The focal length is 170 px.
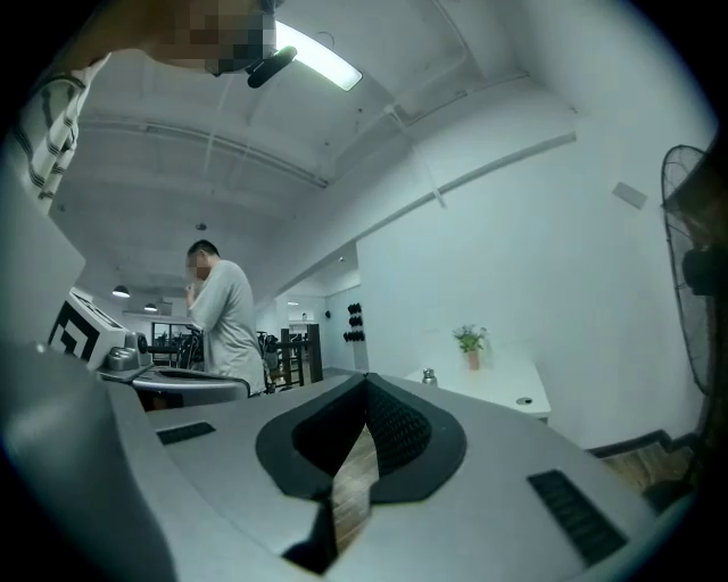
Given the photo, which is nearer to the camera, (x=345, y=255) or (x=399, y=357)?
(x=399, y=357)

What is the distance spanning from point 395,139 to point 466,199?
49.13 inches

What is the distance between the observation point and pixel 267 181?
8.094 feet

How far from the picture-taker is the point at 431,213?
1.34 meters

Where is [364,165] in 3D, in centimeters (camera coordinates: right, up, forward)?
(-1.3, 163.8, 195.4)

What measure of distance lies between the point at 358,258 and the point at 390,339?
0.97 metres

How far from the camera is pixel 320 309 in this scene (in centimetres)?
538.4

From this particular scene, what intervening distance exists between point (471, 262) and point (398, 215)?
83.4 cm

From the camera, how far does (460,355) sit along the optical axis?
1.08 m

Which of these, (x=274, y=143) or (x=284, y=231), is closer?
(x=274, y=143)

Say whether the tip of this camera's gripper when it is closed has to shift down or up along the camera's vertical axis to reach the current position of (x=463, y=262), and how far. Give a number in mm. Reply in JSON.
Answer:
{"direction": "up", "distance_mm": 260}

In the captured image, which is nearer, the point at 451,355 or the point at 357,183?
the point at 451,355

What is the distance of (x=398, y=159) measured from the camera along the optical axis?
1.57 m

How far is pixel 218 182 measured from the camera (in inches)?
83.97

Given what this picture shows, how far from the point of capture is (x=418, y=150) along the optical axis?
139.4cm

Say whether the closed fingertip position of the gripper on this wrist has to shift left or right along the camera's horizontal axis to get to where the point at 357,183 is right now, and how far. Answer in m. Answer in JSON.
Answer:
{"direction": "left", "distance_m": 0.094}

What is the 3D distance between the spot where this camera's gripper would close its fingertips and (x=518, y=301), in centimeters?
121.7

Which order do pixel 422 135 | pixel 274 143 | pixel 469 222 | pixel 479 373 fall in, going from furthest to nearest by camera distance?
pixel 274 143 → pixel 422 135 → pixel 469 222 → pixel 479 373

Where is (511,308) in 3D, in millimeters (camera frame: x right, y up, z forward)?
(914, -113, 886)

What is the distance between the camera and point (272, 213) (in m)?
3.27

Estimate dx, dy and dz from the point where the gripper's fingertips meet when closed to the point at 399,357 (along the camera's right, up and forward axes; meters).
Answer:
(0.309, -0.538, 1.335)

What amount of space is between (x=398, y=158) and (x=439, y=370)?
6.811 feet

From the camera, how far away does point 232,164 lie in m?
1.92

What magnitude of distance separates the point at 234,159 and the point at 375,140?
2.13m

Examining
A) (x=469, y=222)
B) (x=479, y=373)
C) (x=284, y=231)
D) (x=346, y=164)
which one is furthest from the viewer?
(x=284, y=231)

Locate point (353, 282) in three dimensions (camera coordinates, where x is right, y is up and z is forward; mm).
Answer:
(-346, 227, 4779)

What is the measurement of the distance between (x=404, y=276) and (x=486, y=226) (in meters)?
0.76
